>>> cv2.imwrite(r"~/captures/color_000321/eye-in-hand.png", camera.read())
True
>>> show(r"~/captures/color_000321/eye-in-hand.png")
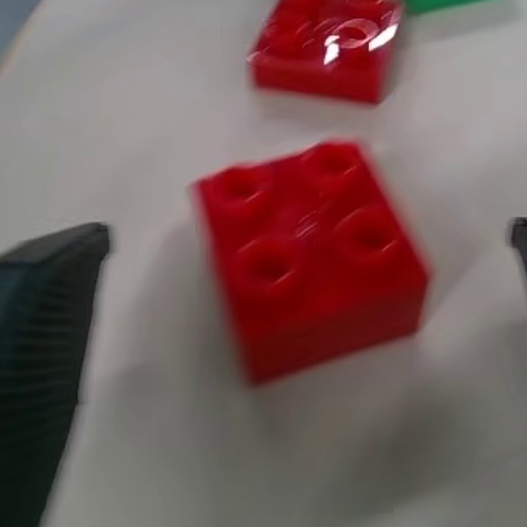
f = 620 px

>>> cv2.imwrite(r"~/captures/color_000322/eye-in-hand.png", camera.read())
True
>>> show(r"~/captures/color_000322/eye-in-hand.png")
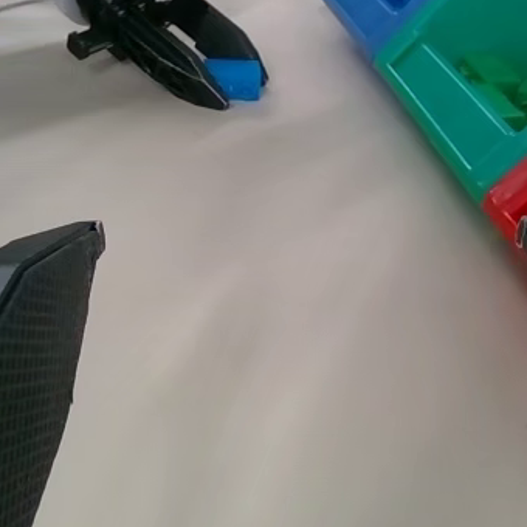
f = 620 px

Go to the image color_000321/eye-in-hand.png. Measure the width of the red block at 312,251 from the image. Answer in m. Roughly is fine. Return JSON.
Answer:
{"answer_m": 0.03}
